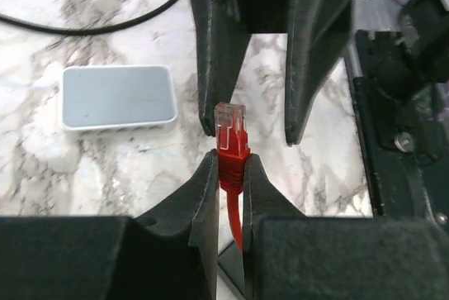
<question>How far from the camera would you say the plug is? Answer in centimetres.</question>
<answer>The camera is 13 centimetres from the plug.</answer>
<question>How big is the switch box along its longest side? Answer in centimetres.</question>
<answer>That's around 10 centimetres.</answer>
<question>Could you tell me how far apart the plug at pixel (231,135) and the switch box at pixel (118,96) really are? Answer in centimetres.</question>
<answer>21 centimetres</answer>
